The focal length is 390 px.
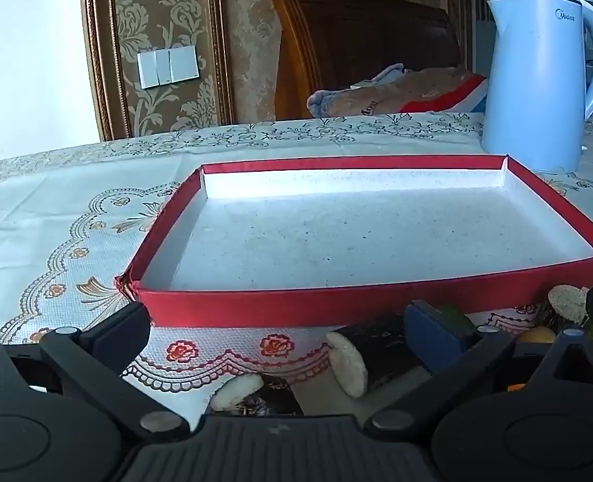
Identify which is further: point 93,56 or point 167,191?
point 93,56

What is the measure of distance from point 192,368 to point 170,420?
144 mm

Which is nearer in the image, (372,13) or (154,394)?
(154,394)

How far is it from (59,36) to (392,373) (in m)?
0.899

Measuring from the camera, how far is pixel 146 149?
552mm

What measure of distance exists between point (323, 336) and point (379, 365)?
0.184 ft

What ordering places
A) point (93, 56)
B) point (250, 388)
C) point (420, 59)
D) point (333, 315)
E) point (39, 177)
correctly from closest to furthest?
point (250, 388), point (333, 315), point (39, 177), point (93, 56), point (420, 59)

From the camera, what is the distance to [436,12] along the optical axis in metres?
2.135

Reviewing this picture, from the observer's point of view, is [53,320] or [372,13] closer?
[53,320]

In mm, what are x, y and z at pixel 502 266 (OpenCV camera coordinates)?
(150, 20, 260)

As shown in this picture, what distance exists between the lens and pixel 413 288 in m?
0.202

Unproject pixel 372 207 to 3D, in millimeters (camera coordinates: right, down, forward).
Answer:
(67, -29, 346)

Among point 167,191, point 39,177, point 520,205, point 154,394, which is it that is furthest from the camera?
point 39,177

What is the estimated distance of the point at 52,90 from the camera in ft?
2.325

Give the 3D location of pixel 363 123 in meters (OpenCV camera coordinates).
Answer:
(0.108, -0.187, 0.611)

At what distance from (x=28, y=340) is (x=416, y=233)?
0.960 ft

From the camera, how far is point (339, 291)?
200mm

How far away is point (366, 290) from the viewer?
7.91 inches

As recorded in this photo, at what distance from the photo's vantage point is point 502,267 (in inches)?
10.18

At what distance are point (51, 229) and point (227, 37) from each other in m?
0.918

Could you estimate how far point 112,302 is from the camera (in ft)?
0.798

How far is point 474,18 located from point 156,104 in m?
3.372

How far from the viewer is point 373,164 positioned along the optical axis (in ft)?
1.207
